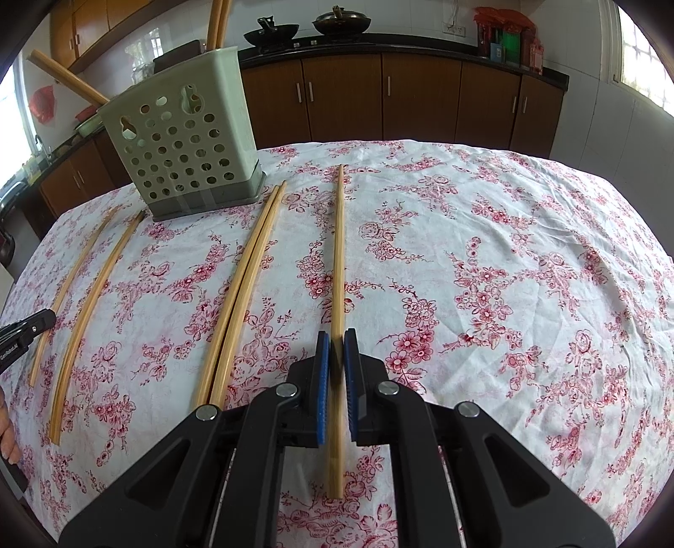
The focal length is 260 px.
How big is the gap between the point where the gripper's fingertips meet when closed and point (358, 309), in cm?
2.5

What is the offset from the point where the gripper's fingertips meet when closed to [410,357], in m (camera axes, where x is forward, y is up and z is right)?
(-0.006, -0.006, 0.036)

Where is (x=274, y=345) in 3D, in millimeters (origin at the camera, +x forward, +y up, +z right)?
(133, -38, -33)

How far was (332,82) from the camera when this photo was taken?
3.310 ft

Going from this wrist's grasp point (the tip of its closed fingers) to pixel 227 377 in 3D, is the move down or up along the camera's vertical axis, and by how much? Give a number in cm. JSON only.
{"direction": "down", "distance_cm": 1.8}

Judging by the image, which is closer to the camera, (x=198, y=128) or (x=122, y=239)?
(x=198, y=128)

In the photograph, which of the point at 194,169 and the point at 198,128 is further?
the point at 194,169

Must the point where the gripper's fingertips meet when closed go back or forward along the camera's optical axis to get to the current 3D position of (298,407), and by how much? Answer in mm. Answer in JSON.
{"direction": "back", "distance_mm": 54}

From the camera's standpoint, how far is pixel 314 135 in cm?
123.4

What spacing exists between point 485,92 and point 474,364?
4.896 ft

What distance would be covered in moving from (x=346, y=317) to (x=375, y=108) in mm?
1307

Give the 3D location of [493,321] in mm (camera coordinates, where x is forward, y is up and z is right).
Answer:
(130, -28, 92)

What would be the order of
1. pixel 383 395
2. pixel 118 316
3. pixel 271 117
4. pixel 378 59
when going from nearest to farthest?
pixel 383 395, pixel 118 316, pixel 378 59, pixel 271 117

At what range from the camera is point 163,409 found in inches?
4.21

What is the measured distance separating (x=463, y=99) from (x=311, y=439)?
1506 millimetres

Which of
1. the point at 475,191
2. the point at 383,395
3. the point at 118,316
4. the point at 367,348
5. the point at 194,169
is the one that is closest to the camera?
the point at 383,395

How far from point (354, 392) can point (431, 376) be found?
0.055 m

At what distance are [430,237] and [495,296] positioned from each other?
6.5 centimetres

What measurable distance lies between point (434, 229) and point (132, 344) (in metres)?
0.237

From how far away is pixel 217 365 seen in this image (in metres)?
0.122

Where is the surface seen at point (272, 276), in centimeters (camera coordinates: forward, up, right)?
(16.5, -0.2, -4.1)

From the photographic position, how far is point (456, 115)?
1093mm

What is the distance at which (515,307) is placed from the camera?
0.441 feet

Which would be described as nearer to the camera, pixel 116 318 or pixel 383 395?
pixel 383 395

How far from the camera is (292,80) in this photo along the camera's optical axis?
0.994 metres

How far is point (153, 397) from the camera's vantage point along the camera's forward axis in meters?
0.111

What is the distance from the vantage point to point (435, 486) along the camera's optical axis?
1.59 inches
